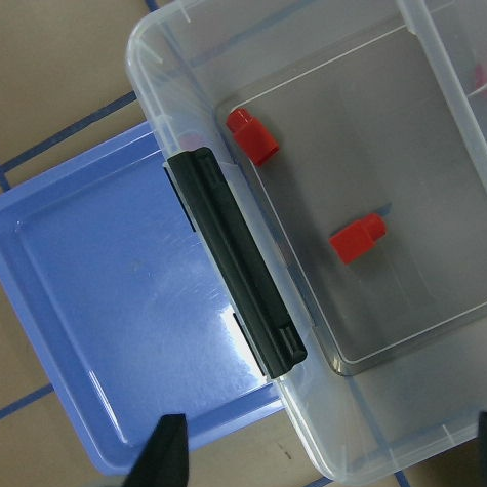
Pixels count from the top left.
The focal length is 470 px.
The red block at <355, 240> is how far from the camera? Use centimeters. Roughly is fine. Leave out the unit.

48

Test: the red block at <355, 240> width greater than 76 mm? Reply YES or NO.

NO.

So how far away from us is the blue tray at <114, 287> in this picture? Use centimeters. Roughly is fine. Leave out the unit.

53

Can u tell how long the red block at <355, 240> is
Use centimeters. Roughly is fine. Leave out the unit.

6

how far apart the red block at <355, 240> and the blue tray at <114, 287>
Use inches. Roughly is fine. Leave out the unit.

11

